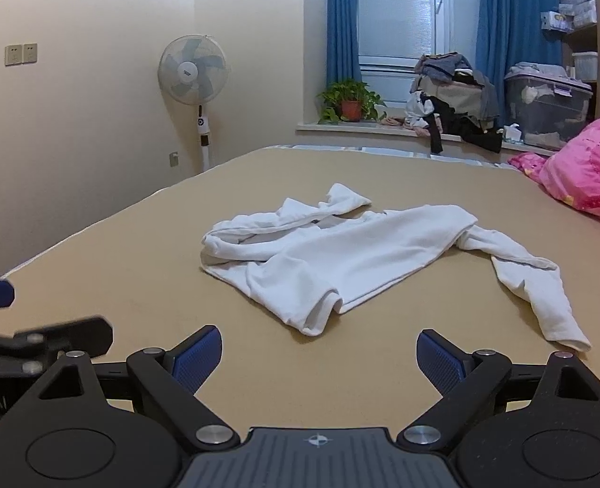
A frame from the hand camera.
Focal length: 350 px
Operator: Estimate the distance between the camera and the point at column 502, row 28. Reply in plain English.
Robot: Approximately 6.7 ft.
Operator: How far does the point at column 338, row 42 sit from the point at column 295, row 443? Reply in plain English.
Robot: Approximately 9.8 ft.
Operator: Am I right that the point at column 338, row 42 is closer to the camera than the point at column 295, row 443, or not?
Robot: No.
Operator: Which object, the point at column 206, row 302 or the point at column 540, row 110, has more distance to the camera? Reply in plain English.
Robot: The point at column 540, row 110, by depth.
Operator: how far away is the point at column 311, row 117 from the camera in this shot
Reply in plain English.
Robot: It's 8.0 ft away.
